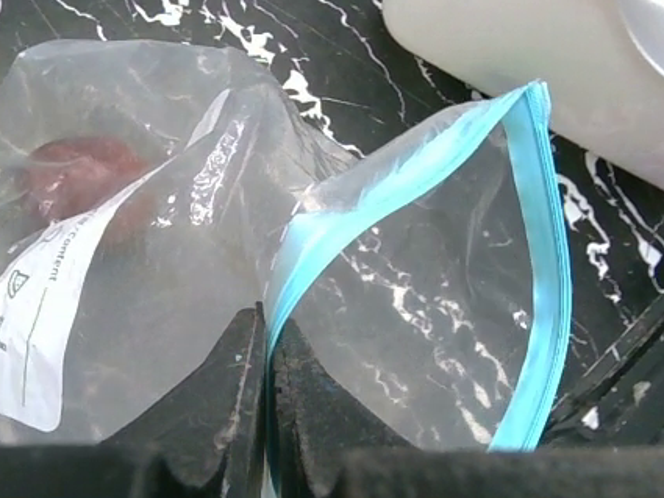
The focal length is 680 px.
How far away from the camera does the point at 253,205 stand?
352 mm

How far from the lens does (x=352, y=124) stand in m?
0.401

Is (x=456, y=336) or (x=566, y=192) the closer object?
(x=456, y=336)

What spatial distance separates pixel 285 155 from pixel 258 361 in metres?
0.265

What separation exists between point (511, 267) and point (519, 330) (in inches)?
1.49

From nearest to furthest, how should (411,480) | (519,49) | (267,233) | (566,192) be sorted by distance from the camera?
1. (411,480)
2. (267,233)
3. (519,49)
4. (566,192)

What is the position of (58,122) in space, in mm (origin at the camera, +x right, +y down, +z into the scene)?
(-141, -65, 337)

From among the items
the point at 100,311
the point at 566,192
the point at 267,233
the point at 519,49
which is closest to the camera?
the point at 100,311

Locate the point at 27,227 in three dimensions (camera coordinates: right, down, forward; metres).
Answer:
(-0.149, -0.011, 0.320)

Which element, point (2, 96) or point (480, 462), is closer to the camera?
point (480, 462)

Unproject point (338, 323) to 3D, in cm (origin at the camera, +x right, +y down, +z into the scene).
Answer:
(0.3, 4.0, 36.8)

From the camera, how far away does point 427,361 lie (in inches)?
14.99

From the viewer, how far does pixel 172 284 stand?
0.332 metres

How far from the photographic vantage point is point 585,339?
42.4cm

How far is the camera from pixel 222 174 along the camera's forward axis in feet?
1.154

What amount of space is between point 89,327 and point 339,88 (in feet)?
0.656

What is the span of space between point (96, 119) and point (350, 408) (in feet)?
0.969

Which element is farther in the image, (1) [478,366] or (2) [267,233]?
(1) [478,366]

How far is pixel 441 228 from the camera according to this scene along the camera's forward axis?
0.407 metres

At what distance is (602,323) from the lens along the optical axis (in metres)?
0.431

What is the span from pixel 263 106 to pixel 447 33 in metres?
0.113

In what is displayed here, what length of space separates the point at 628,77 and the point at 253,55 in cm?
20.2

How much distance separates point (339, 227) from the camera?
0.137m
